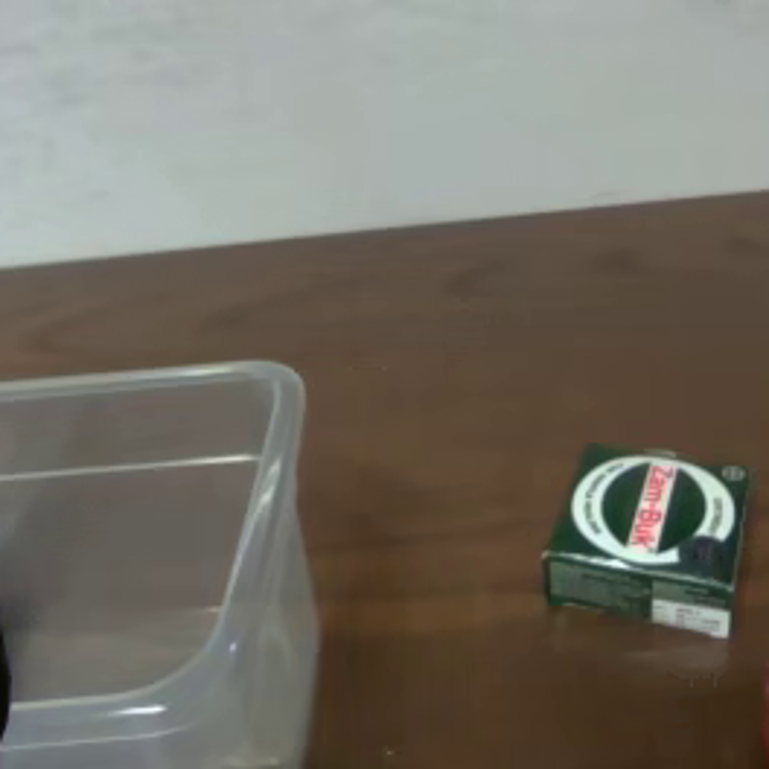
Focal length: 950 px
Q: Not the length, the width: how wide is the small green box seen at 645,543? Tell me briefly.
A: Maybe 6.0 cm.
